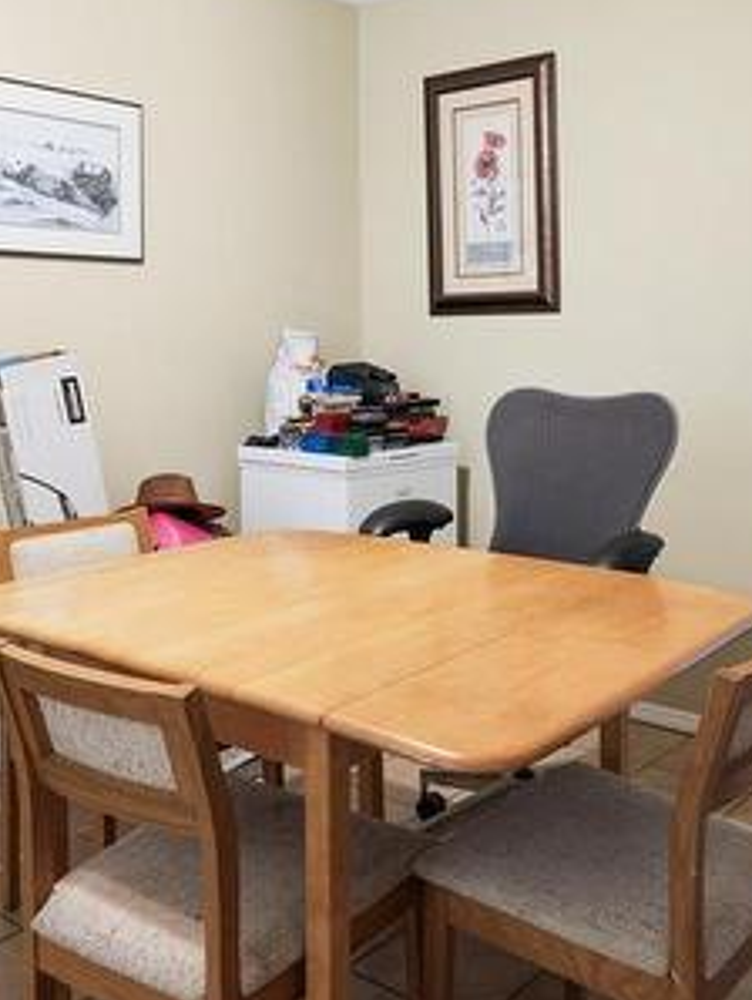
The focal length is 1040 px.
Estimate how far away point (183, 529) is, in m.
2.814
